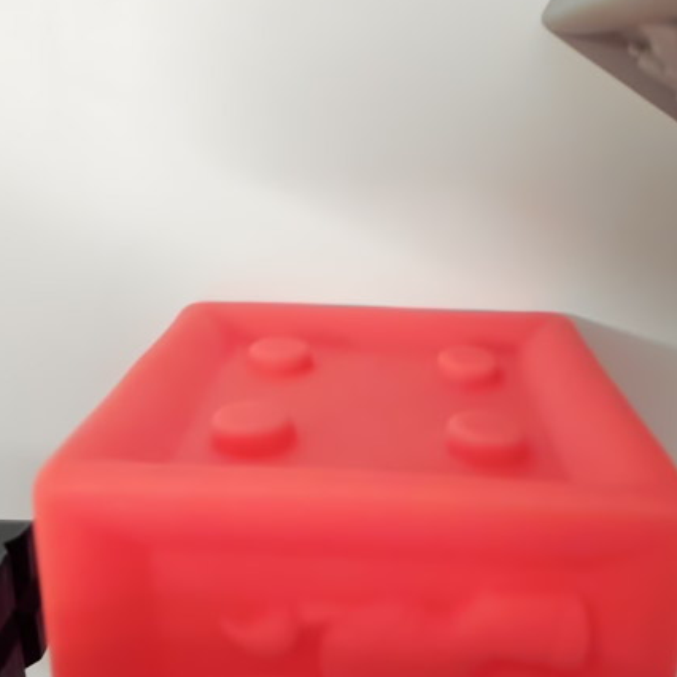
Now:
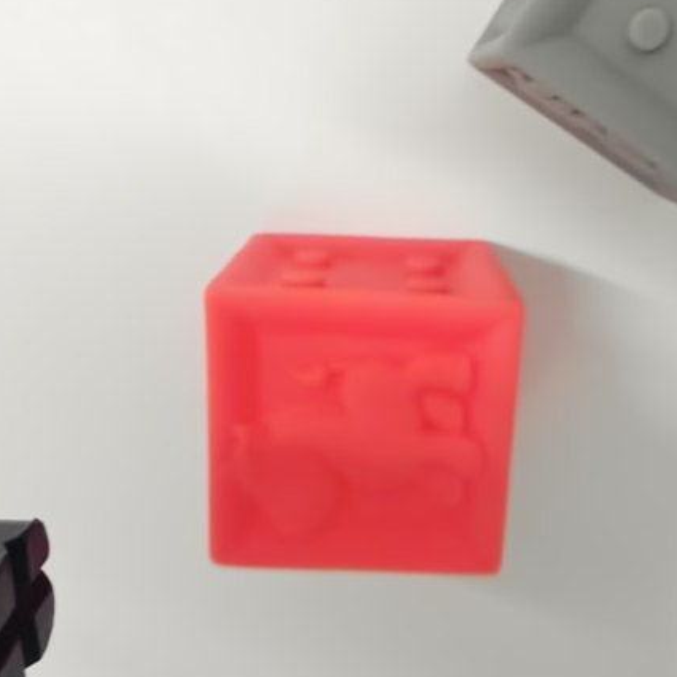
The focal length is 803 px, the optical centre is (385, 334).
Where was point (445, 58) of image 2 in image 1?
[502, 13]
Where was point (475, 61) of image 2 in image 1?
[561, 19]
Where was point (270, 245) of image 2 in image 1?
[212, 327]
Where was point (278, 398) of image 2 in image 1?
[199, 674]
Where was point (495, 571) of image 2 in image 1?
out of view
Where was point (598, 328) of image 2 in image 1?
out of view
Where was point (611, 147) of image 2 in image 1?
out of view
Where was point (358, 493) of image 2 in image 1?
out of view
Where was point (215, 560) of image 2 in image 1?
out of view
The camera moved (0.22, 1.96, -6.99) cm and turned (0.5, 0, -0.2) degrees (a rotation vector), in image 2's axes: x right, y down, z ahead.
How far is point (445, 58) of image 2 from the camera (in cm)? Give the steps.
Match in image 1: (502, 13)
Lens distortion: small
Without the rotation = (502, 13) rotated by (-0.5, 0, 0.2) degrees = (503, 22)
Disparity in x = 503 - 445 = 58 px
Pixels from centre = 503 - 385 = 118 px
Depth = (focal length * move right - pixels from centre * move ahead) / disparity = (803 * 0.22 - 118 * (-6.99)) / 58 = (176.66 - (-824.82)) / 58 = 1001.48 / 58 = 17.3 cm
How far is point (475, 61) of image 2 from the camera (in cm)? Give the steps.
Match in image 1: (561, 19)
Lens distortion: small
Without the rotation = (561, 19) rotated by (-0.5, 0, 0.2) degrees = (561, 28)
Disparity in x = 561 - 475 = 86 px
Pixels from centre = 561 - 385 = 176 px
Depth = (focal length * move right - pixels from centre * move ahead) / disparity = (803 * 0.22 - 176 * (-6.99)) / 86 = (176.66 - (-1230.24)) / 86 = 1406.9 / 86 = 16.4 cm
